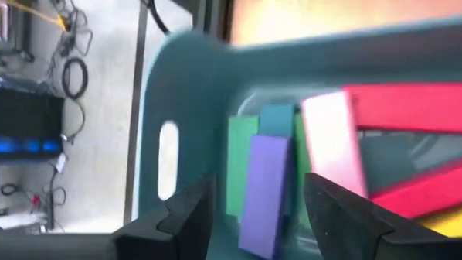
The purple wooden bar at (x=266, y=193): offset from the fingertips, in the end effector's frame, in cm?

right 0.5 cm, down 2.3 cm, forward 3.1 cm

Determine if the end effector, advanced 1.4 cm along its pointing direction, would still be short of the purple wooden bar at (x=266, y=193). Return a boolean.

true

